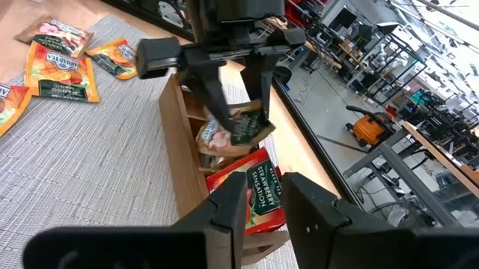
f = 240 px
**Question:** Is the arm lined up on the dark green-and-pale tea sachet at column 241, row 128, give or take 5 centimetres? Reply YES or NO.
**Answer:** YES

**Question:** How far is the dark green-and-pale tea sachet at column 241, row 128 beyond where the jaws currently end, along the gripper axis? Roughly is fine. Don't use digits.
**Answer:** thirteen centimetres

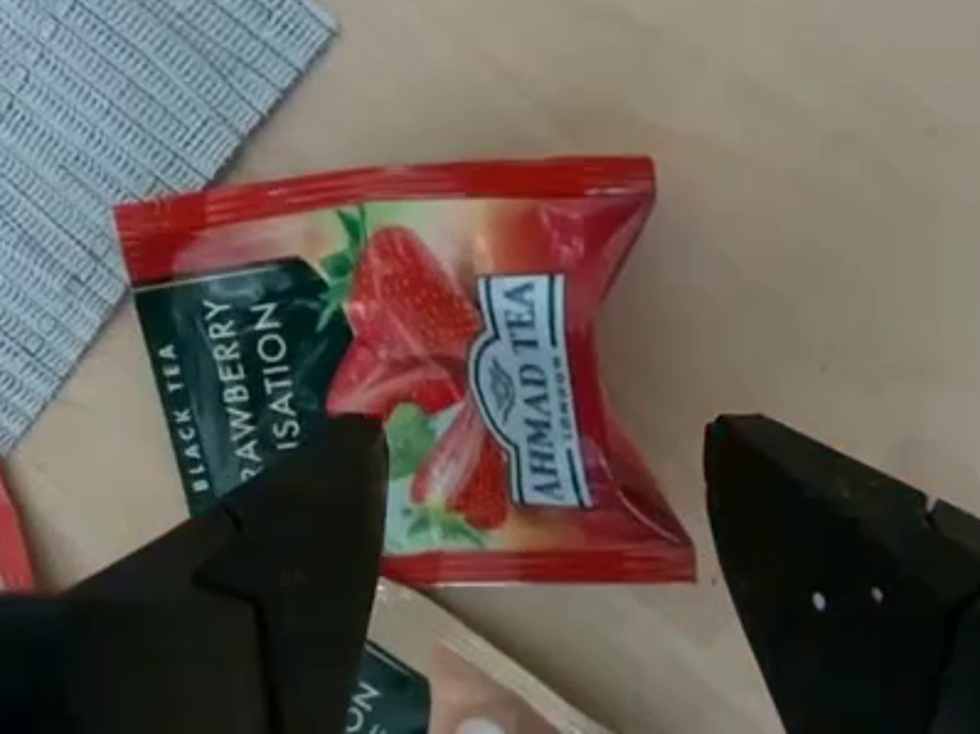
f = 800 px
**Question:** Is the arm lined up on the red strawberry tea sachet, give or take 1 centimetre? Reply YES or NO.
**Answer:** NO

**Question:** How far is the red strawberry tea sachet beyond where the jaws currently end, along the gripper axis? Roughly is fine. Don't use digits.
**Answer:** one centimetre

